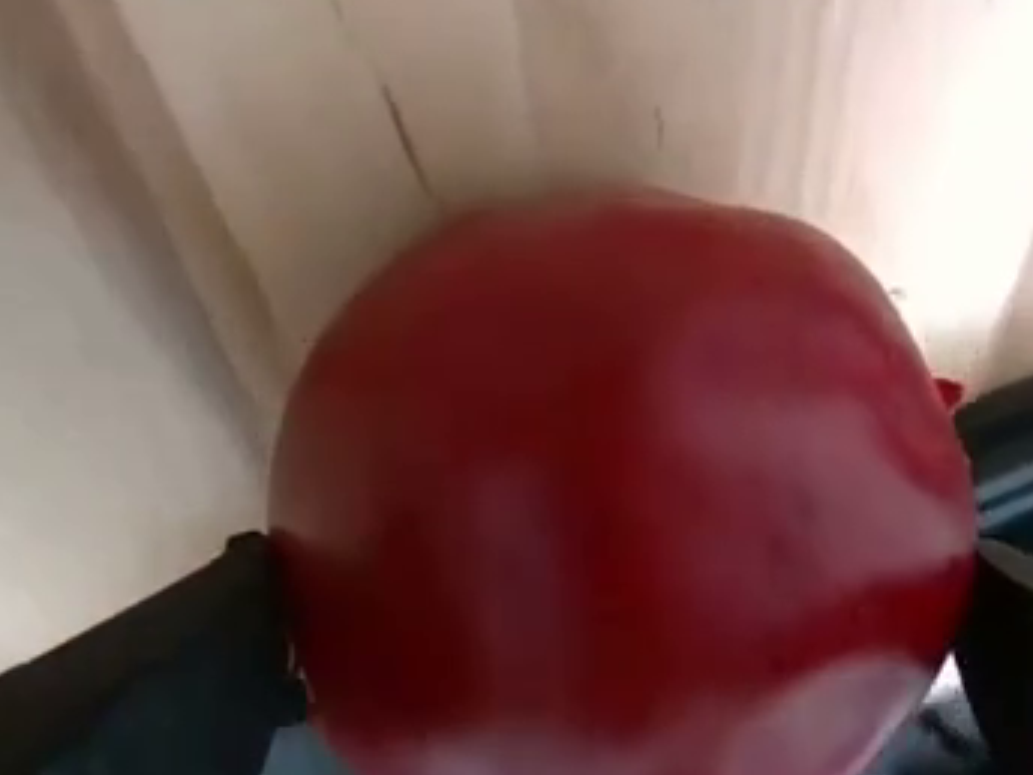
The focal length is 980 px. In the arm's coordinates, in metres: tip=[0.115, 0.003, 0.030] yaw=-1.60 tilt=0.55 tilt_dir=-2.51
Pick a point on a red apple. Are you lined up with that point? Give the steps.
Red apple: pixel (623, 506)
Spot straight below the gripper: (497, 312)
Error right in the picture ≈ -0.007 m (as if seen from straight overhead; perspective puts the point's pixel right of the landing spot)
Error up in the picture ≈ 0.026 m (as if seen from straight overhead; perspective puts the point's pixel below the landing spot)
Picture right, in the arm's axes = (cos(yaw), sin(yaw)) = (cos(-1.60), sin(-1.60)) = (-0.029, -1.000)
Picture up, in the arm's axes = (-sin(yaw), cos(yaw)) = (1.000, -0.029)
Move = error right × picture right + error up × picture up = -0.007 × (-0.029, -1.000) + 0.026 × (1.000, -0.029) = (0.026, 0.006) m
Target = tip + move = (0.115, 0.003) + (0.026, 0.006) = (0.141, 0.009) m
Distance to move = √(0.026² + 0.006²) = 0.027 m
Lined up (within 0.02 m)? 0.027 ≥ 0.02, so no
